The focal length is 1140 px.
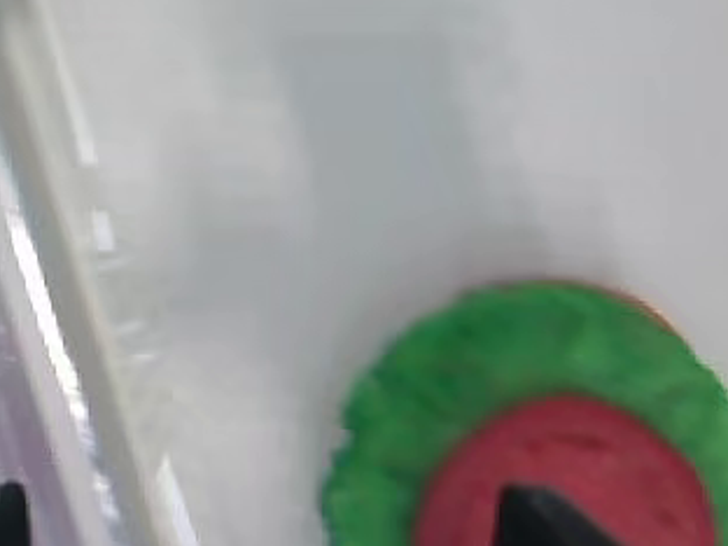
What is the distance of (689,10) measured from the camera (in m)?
0.331

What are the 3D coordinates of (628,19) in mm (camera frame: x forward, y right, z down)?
(329, 73, -71)

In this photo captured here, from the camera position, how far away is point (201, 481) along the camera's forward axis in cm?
32.5

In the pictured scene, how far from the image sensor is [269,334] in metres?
0.325

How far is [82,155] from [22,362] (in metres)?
0.061

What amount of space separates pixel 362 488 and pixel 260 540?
3.9 cm

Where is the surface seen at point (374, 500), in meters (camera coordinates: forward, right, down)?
(0.313, 0.003, 0.062)

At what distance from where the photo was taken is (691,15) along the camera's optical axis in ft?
1.087

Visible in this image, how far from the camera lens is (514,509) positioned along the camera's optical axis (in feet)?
0.364

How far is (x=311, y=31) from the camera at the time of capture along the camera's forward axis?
0.318m

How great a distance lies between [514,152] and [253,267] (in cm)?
8.1

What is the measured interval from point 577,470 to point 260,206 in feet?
0.361

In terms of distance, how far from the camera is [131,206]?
315 millimetres

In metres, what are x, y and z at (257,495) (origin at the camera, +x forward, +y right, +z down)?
(0.329, -0.031, 0.064)

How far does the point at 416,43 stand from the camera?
32.2 centimetres

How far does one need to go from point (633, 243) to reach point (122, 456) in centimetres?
15.8

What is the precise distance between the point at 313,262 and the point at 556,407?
0.077m

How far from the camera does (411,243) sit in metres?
0.328
